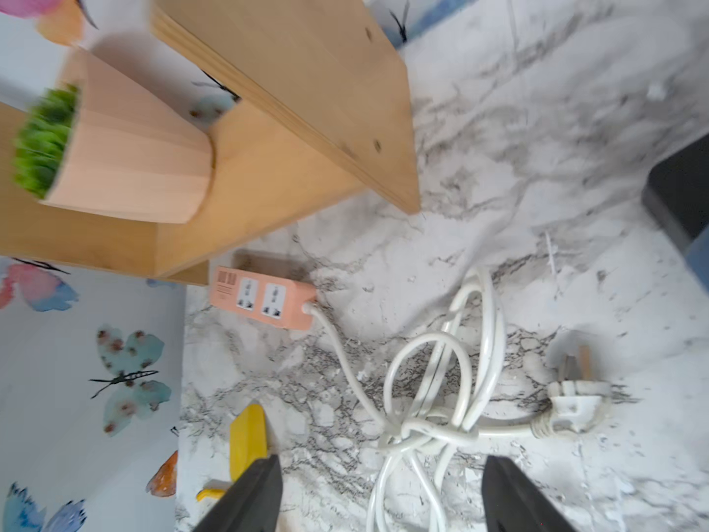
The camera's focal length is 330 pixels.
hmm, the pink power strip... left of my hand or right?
left

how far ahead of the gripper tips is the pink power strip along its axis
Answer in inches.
~10.2 inches

